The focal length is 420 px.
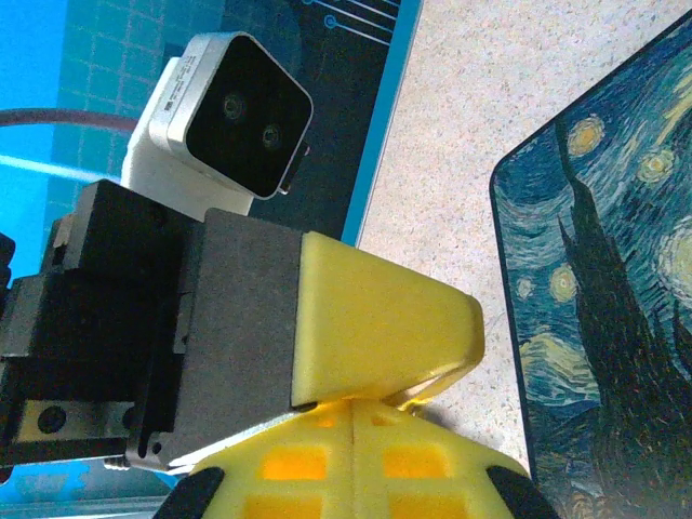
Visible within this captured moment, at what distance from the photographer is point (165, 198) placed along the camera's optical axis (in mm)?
139

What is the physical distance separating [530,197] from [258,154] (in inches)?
5.16

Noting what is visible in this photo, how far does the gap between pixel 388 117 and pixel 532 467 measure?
1.675 ft

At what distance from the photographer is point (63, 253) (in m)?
0.108

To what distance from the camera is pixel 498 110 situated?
366 millimetres

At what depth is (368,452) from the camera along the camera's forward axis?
67 mm

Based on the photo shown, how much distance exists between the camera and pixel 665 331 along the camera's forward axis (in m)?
0.137

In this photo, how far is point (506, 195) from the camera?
0.711 feet

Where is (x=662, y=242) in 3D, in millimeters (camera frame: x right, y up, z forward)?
(108, 7, 143)

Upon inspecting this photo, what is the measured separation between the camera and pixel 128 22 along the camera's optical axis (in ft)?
1.730

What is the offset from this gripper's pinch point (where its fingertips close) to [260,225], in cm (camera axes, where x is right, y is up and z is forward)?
(-2.1, 4.3, 0.4)

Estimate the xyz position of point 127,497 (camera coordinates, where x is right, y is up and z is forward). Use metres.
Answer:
(-0.326, -0.346, 0.618)

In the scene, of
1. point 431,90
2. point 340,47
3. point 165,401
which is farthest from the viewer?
point 340,47

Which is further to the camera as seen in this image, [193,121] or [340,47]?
[340,47]

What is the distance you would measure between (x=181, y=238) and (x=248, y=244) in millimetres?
33

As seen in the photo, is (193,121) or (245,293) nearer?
(245,293)

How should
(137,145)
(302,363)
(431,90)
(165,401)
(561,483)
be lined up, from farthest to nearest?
(431,90), (561,483), (137,145), (165,401), (302,363)

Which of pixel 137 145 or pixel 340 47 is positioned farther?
pixel 340 47

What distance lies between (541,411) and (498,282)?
0.552 ft

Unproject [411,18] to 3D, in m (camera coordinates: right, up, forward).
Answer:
(0.089, 0.340, 0.583)

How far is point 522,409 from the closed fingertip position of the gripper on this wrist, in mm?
123

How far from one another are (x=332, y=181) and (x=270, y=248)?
1.934 feet

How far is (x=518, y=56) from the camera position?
1.161 feet

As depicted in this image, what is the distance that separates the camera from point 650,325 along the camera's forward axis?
14.2cm

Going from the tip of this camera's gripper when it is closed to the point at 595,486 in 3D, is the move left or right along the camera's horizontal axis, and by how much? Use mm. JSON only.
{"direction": "right", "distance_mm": 87}

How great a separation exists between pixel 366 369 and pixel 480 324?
2.8 cm

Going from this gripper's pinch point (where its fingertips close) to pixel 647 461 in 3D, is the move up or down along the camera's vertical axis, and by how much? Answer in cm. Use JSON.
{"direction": "down", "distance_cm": 2.9}
